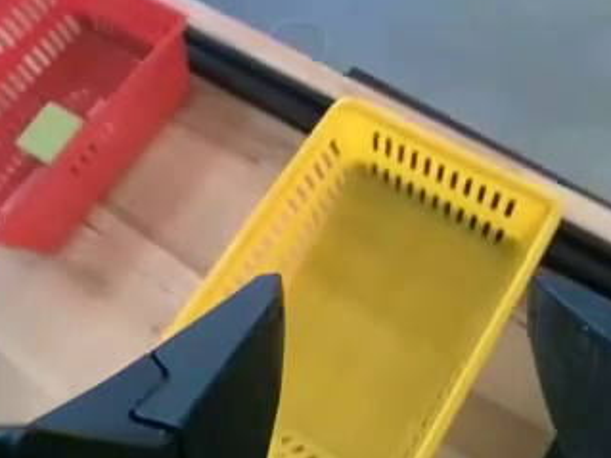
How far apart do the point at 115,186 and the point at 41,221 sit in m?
0.05

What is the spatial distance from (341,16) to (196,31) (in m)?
1.06

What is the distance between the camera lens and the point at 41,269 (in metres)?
0.34

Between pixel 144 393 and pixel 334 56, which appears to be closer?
pixel 144 393

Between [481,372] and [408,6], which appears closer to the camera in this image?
[481,372]

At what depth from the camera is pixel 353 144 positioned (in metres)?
0.31

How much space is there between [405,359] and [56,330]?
6.99 inches

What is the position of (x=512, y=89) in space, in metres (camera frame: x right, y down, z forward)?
(0.429, -0.290, 1.241)

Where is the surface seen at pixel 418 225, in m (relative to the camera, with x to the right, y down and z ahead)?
(0.058, -0.002, 0.316)

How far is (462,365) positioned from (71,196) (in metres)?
0.21

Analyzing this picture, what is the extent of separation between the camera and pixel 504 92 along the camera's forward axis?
1240 millimetres

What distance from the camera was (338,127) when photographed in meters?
0.30

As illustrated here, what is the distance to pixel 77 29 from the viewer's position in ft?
1.30

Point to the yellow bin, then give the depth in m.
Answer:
[389,307], 0.305 m

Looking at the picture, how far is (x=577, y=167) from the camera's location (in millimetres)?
1161

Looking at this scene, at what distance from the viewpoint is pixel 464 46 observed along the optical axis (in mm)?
1292

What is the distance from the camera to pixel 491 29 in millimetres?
1300

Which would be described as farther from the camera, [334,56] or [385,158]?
[334,56]
